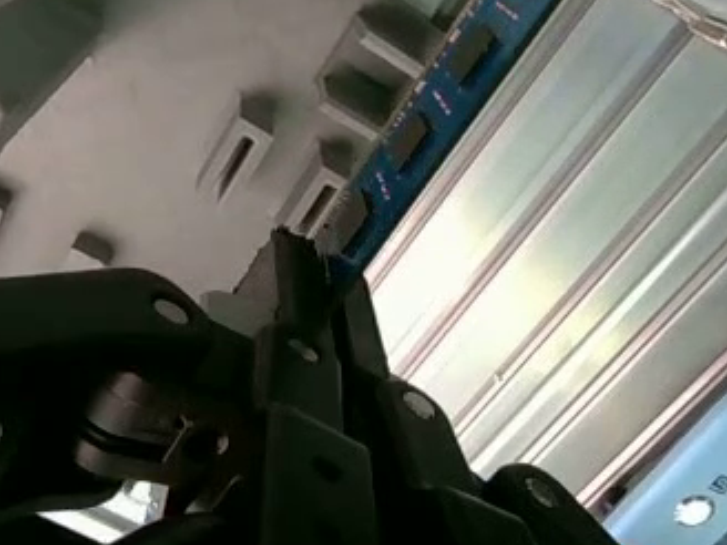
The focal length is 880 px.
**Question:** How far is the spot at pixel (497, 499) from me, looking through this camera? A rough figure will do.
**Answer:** Maybe 13 centimeters.

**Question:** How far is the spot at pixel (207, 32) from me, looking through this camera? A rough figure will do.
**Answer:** Maybe 33 centimeters.

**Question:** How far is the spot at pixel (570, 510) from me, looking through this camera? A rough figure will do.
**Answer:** Maybe 13 centimeters.

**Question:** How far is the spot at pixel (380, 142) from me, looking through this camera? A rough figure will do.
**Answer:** Maybe 17 centimeters.

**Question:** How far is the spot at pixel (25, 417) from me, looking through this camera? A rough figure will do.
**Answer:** Maybe 10 centimeters.

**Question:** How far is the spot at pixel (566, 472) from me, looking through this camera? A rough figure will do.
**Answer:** Maybe 44 centimeters.

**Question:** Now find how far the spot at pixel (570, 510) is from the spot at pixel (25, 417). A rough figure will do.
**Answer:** They're about 8 centimeters apart.

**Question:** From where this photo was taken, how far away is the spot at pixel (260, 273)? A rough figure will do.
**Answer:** That's 16 centimeters.

